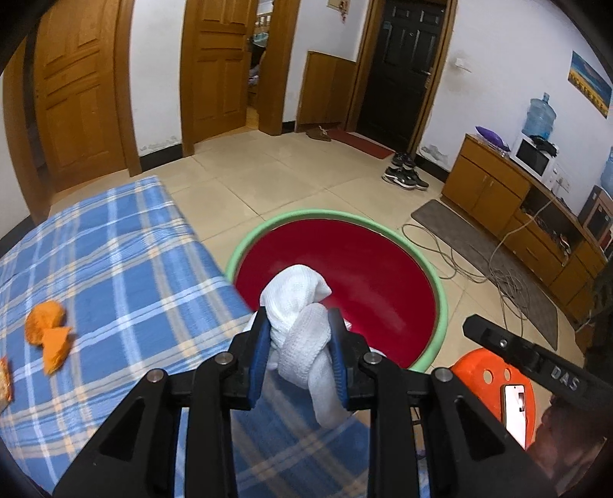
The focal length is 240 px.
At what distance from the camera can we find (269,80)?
173.7cm

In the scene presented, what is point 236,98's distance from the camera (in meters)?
1.887

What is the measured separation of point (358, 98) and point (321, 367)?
113.69 inches

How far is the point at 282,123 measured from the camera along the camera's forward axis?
2.013 meters

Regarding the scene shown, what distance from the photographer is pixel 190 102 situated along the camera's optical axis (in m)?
1.292

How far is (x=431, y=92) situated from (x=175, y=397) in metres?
2.516

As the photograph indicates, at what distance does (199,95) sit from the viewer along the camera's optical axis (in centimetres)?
151.0

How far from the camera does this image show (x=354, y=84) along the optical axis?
2111 mm

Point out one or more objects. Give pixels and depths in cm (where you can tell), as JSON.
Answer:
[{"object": "blue plaid table", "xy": [115, 268], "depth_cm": 18.6}, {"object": "snack wrapper", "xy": [4, 380]}, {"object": "crumpled white paper towel", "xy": [299, 306], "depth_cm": 10.5}]

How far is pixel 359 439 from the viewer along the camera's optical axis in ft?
0.397

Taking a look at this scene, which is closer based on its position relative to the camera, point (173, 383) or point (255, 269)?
point (173, 383)

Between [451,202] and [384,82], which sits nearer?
[451,202]

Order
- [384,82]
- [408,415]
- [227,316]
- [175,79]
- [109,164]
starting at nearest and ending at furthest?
1. [408,415]
2. [227,316]
3. [175,79]
4. [109,164]
5. [384,82]

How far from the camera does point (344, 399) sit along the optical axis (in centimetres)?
6.5

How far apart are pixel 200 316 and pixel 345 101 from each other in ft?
9.148

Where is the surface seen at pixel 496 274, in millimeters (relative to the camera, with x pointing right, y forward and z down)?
(1173, 1077, 130)

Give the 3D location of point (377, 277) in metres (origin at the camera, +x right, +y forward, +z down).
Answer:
(0.112, 0.344, 0.036)

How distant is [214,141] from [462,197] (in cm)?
208.2
